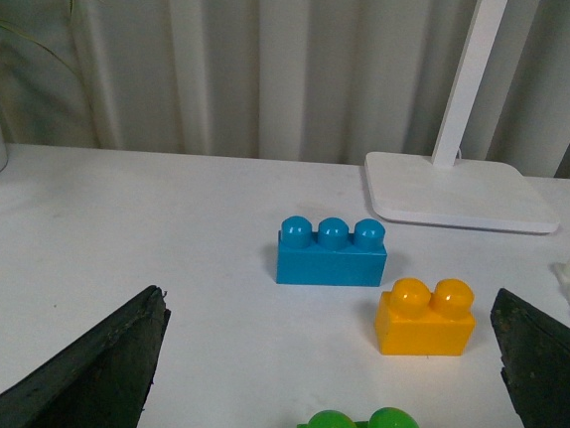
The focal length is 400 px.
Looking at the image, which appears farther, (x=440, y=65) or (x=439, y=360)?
(x=440, y=65)

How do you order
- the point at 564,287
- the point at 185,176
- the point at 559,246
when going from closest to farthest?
the point at 564,287
the point at 559,246
the point at 185,176

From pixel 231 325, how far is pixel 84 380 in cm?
25.9

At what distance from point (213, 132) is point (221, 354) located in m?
0.410

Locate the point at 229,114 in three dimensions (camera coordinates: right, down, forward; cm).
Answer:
(-8.8, -15.8, 63.8)

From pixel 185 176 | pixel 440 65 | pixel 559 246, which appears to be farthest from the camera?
pixel 440 65

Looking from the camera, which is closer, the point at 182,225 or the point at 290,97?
the point at 182,225

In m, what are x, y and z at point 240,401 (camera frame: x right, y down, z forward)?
(-0.030, 0.126, 0.262)

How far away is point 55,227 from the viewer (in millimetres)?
422

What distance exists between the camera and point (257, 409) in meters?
0.257

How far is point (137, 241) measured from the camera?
40.9 centimetres

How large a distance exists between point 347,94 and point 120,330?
2.002 ft

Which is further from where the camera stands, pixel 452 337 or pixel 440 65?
pixel 440 65

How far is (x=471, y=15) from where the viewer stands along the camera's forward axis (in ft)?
1.797

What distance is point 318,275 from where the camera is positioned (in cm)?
35.5

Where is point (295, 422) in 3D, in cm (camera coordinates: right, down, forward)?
(0.7, 13.5, 25.1)

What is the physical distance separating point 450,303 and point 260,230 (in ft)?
0.710

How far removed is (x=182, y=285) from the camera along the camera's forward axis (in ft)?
1.169

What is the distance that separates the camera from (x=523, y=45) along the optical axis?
20.86 inches

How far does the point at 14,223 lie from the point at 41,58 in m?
0.298

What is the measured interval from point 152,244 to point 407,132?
421mm

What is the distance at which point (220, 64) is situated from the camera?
1.928 ft

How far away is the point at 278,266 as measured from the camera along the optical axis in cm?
34.9
